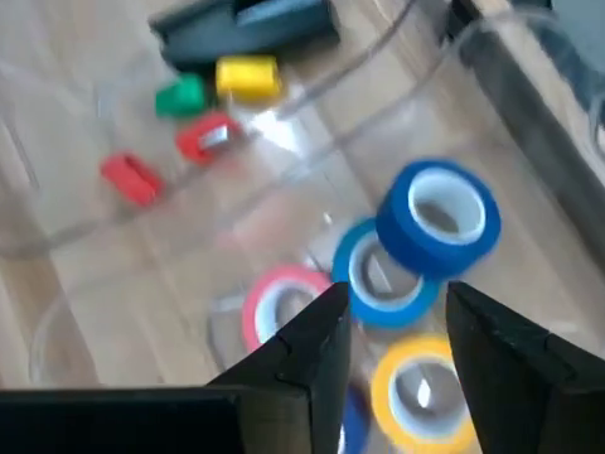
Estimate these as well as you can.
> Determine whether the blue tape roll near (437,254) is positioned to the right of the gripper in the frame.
Yes
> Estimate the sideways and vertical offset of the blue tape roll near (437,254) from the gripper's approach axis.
Right by 2.4 cm, down by 2.5 cm
